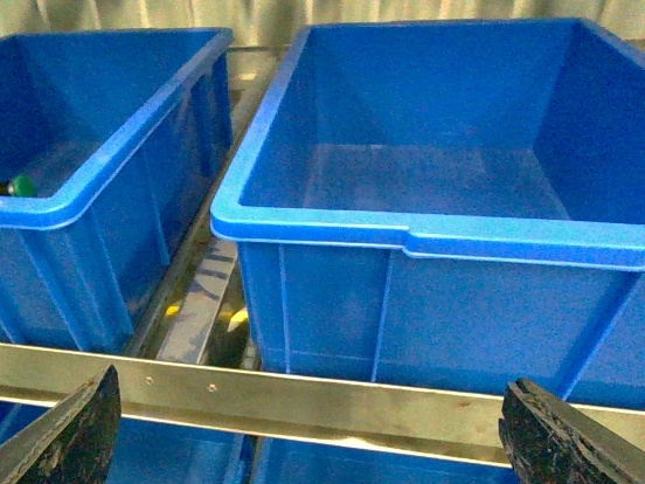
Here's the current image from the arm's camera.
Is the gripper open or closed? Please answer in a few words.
The gripper is open.

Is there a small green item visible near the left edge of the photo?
Yes, a small green item is visible near the left edge.

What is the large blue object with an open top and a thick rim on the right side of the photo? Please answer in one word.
Bin

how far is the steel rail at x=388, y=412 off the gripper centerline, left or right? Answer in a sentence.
The side-to-side move that centers the gripper on the steel rail at x=388, y=412 is 8.0 cm to the right.

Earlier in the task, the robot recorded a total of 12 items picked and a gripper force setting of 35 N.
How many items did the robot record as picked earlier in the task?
The robot recorded 12 items as picked.

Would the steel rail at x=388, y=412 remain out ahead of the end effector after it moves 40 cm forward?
no

